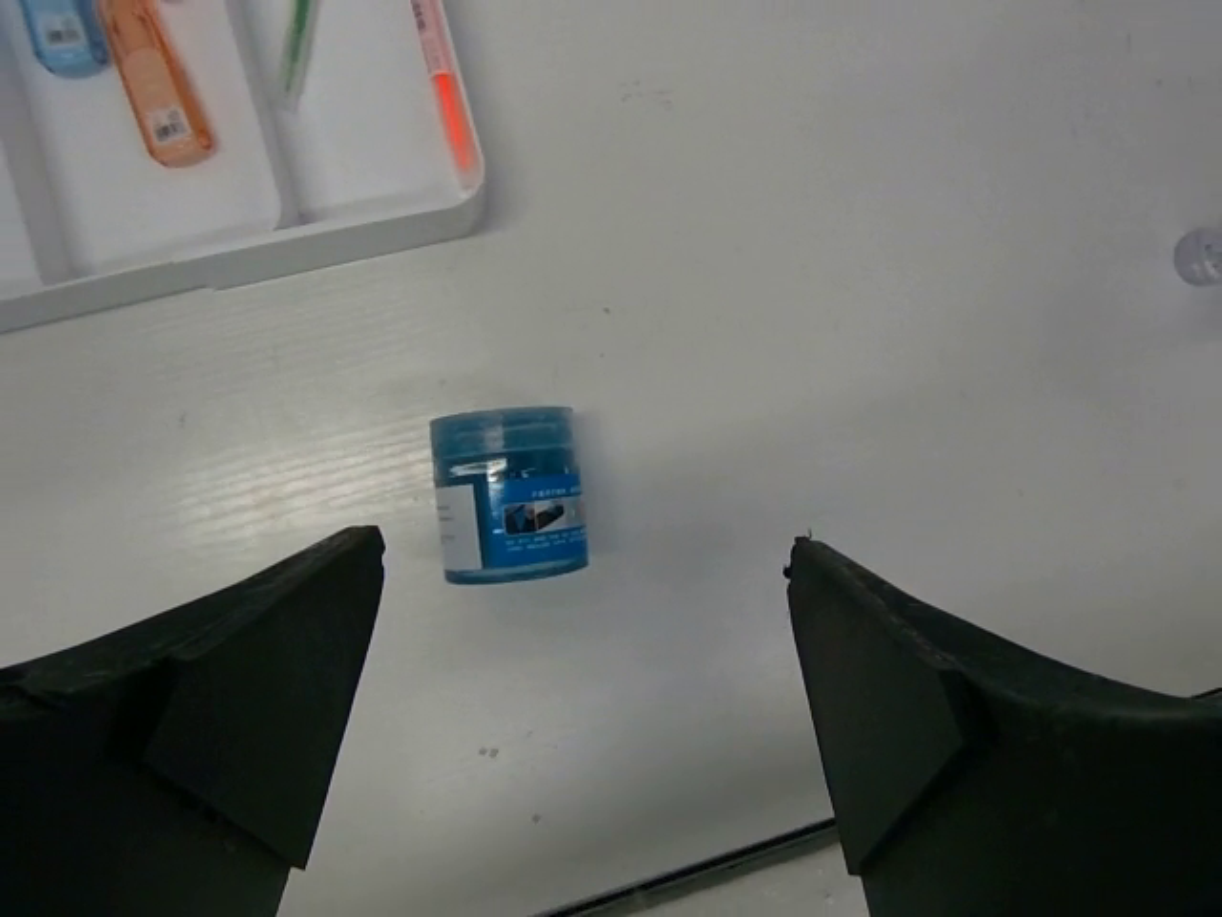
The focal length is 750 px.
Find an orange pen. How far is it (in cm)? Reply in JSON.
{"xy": [167, 109], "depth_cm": 33.0}
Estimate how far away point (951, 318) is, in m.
0.402
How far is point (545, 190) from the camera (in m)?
0.371
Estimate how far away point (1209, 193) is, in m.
0.428
